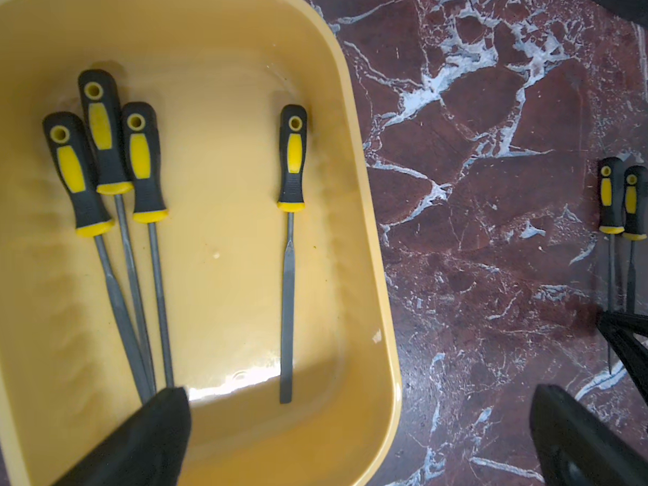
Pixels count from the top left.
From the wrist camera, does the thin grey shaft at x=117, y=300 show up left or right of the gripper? left
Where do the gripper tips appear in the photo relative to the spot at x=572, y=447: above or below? above
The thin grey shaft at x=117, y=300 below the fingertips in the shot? no
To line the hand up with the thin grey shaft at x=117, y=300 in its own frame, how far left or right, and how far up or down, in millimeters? 133 to the left, then 50 down
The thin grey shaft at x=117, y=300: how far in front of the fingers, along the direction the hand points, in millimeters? 92
